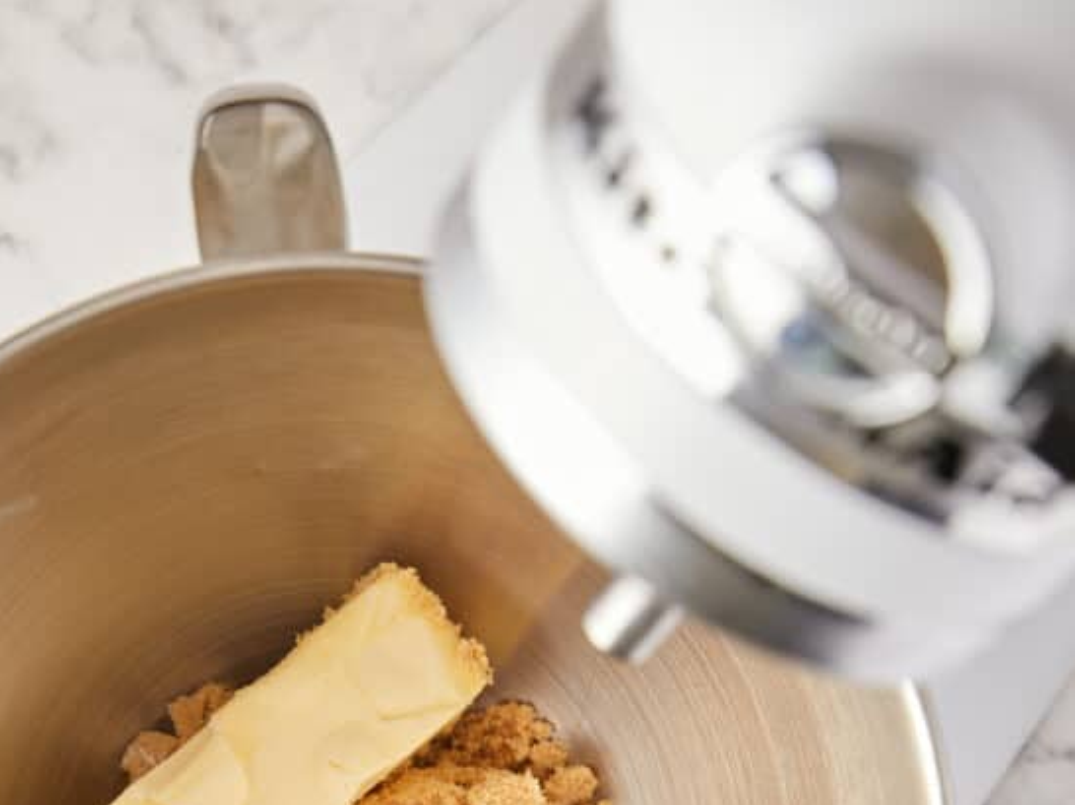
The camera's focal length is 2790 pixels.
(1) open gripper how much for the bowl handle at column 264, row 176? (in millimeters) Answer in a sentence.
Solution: Side to side, the width of the bowl handle at column 264, row 176 is about 29 mm.
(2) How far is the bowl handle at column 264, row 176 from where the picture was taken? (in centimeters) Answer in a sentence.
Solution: From the lens, the bowl handle at column 264, row 176 is about 54.2 cm away.
